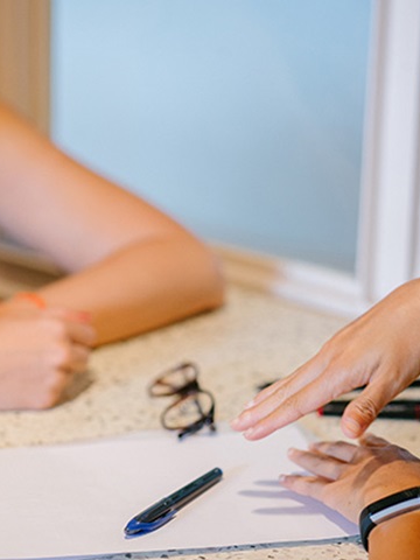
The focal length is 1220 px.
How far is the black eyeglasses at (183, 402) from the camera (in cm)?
124.9
